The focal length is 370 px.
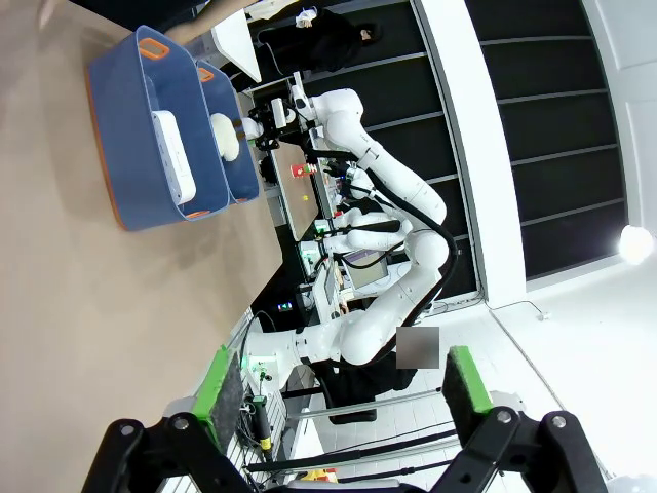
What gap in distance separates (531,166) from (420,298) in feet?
12.429

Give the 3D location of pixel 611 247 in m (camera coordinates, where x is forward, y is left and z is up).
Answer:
(3.978, -3.800, 0.068)

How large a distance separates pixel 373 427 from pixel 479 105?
3542 millimetres

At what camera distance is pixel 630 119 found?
3.173m

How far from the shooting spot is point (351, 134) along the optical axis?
92.6cm

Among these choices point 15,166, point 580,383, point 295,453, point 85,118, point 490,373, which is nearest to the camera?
point 15,166

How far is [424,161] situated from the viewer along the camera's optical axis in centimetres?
436.3

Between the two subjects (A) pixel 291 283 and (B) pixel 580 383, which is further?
(B) pixel 580 383

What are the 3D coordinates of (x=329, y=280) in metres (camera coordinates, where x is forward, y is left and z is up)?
(2.606, -0.005, -0.202)

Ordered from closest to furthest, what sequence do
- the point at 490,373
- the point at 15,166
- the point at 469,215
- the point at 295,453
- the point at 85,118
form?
the point at 15,166 < the point at 85,118 < the point at 295,453 < the point at 490,373 < the point at 469,215

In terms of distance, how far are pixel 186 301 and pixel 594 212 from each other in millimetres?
4976

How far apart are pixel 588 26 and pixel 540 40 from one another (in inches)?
32.73

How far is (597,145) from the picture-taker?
3646 millimetres

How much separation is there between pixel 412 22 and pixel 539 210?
276.1 cm

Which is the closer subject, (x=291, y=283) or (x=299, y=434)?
(x=299, y=434)

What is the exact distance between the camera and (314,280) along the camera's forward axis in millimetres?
2261

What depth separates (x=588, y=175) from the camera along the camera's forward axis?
3.781m

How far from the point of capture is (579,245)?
159.52 inches

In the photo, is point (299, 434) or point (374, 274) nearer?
point (299, 434)

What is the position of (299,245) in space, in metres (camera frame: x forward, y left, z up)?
(2.110, 0.165, 0.034)

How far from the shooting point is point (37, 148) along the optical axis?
297 mm

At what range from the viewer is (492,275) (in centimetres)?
429.6

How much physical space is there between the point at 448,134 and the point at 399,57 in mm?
1106
